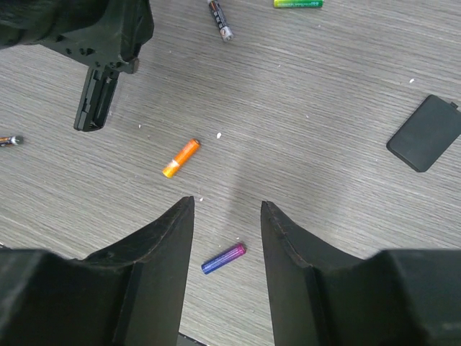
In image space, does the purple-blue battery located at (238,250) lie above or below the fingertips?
Below.

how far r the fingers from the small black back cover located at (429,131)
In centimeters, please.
Approx. 19.3 centimeters.

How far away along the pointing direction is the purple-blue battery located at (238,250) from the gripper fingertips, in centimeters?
Approx. 2.7 centimeters.

